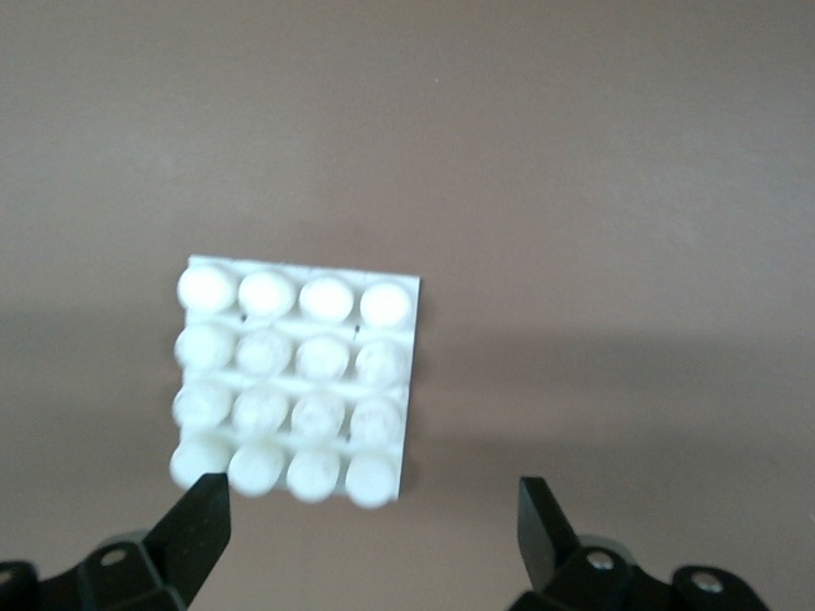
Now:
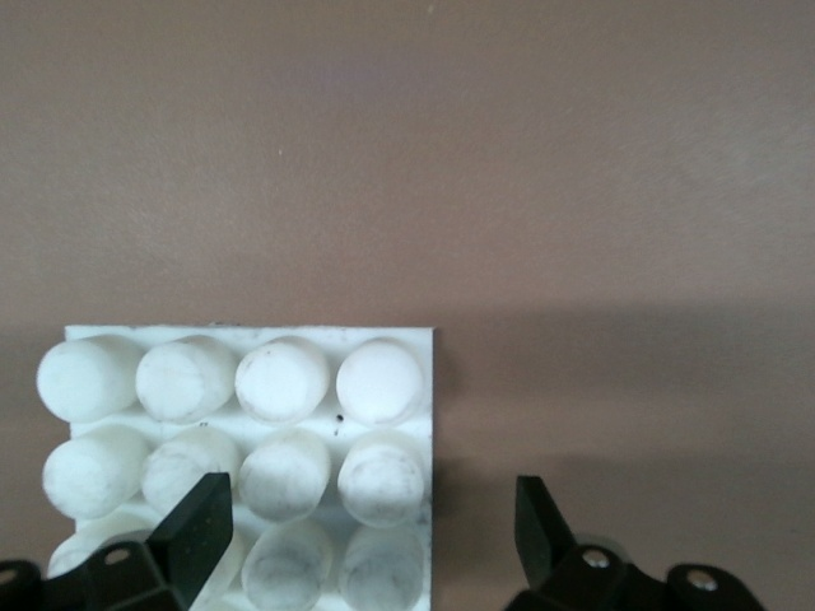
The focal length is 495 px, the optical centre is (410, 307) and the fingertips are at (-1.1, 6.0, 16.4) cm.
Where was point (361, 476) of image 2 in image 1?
[369, 359]
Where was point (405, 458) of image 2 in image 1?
[397, 352]
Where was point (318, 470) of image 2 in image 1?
[344, 355]
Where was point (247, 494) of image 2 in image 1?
[301, 366]
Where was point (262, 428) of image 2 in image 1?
[310, 330]
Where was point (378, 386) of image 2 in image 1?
[384, 305]
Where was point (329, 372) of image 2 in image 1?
[354, 298]
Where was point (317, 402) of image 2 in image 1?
[346, 315]
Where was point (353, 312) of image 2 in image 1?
[372, 263]
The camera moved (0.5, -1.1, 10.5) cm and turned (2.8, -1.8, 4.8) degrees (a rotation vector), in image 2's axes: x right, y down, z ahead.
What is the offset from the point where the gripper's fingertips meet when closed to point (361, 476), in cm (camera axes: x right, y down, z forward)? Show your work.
In image 1: (369, 359)
Lens distortion: small
With the camera's turn undone = (369, 359) rotated by (-2.8, 1.8, -4.8) degrees = (390, 386)
Shift in y = 386 - 476 = -90 px
Pixels from centre = 386 - 307 = 79 px
Depth = (focal length * move down - pixels from centre * move ahead) / shift = (495 * (-1.1) - 79 * 10.5) / (-90) = (-544.5 - 829.5) / (-90) = -1374 / (-90) = 15.3 cm
Right of the camera = (x - centre x) * depth / focal length = (361 - 410) * 15.3 / 495 = -1.5 cm
Down from the camera = (y - centre y) * depth / focal length = (476 - 307) * 15.3 / 495 = 5.2 cm
Offset = (right, down, depth) - fingertips = (-1.5, 5.2, 15.3) - (-1.1, 6.0, 16.4) = (-0.4, -0.8, -1.1) cm
Would closing now pinch that exact spot? yes
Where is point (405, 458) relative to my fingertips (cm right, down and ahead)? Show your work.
In image 1: (397, 352)
Lens distortion: small
With the camera's turn undone = (397, 352) rotated by (-2.8, 1.8, -4.8) degrees = (417, 377)
Shift in y = 377 - 458 = -81 px
Pixels from centre = 377 - 307 = 70 px
Depth = (focal length * move down - pixels from centre * move ahead) / shift = (495 * (-1.1) - 70 * 10.5) / (-81) = (-544.5 - 735) / (-81) = -1279.5 / (-81) = 15.8 cm
Right of the camera = (x - centre x) * depth / focal length = (405 - 410) * 15.8 / 495 = -0.2 cm
Down from the camera = (y - centre y) * depth / focal length = (458 - 307) * 15.8 / 495 = 4.8 cm
Offset = (right, down, depth) - fingertips = (-0.2, 4.8, 15.8) - (-1.1, 6.0, 16.4) = (0.9, -1.2, -0.6) cm
Would closing now pinch that exact spot? maybe
